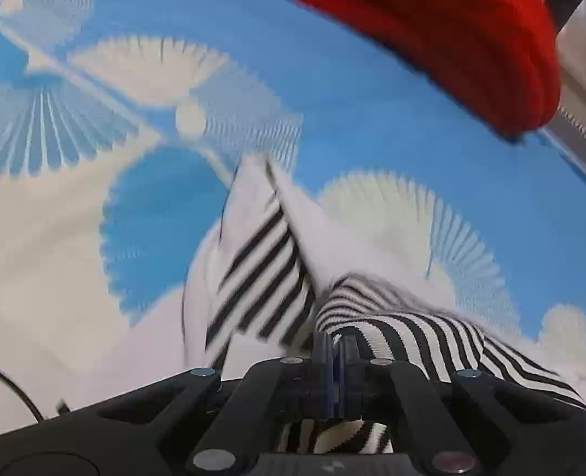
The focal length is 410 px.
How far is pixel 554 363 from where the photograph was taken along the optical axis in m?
0.384

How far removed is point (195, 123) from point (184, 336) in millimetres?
205

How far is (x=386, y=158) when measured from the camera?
45.6 cm

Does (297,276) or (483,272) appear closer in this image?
(297,276)

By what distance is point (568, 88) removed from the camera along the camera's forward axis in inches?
37.25

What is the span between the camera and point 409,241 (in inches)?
15.54

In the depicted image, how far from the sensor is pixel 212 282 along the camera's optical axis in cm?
26.8

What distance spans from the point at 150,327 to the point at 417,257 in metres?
0.260

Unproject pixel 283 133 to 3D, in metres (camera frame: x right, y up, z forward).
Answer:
(-0.011, 0.105, 0.403)

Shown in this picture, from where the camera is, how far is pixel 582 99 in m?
0.941

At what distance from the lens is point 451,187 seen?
18.98 inches

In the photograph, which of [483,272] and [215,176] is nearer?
[215,176]

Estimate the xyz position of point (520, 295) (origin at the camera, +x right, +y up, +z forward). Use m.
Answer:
(0.268, -0.068, 0.426)

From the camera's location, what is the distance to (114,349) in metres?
0.227

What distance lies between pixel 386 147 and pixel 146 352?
35.7 cm

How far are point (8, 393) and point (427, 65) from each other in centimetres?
70.7

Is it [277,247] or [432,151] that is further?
[432,151]
